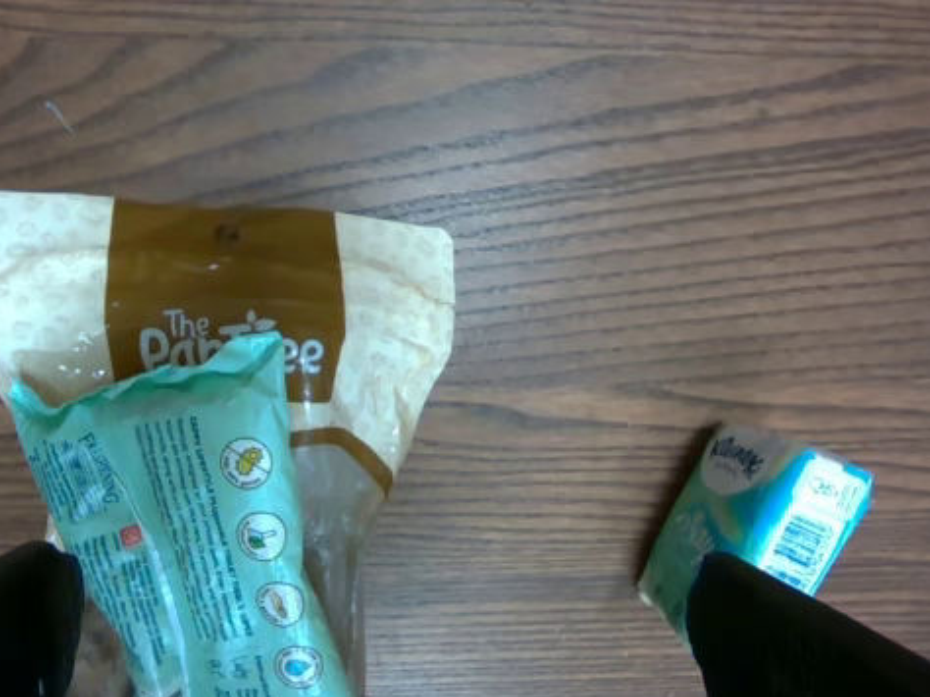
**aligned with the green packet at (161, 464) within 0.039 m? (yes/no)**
no

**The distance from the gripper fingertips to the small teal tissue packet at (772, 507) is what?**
Looks like 0.158 m.

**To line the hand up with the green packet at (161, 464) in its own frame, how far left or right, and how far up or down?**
Aligning the claw with the green packet at (161, 464) in gripper coordinates takes 0.054 m to the left and 0.023 m down.

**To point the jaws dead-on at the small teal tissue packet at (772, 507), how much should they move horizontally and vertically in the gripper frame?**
Move the gripper 0.122 m to the right and 0.056 m down.

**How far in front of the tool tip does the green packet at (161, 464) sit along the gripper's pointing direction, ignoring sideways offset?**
0.060 m in the pointing direction.

